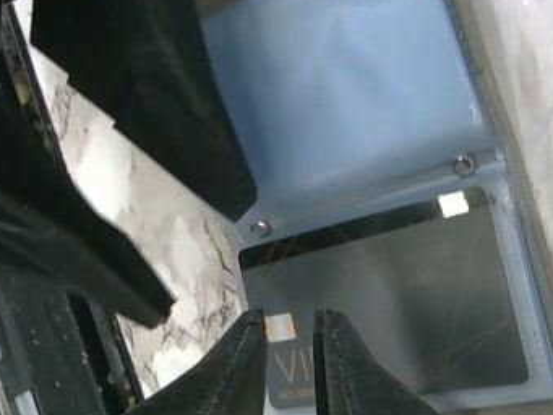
Question: Checking: how far is the spot at pixel <184, 357> from my camera right now?
Answer: approx. 9.7 in

Question: Tell me which of the spot at pixel <28, 83> and the spot at pixel <446, 386> sits nearer to the lens.
Answer: the spot at pixel <446, 386>

Question: Camera distance of the spot at pixel <86, 229>?
Answer: approx. 5.5 in

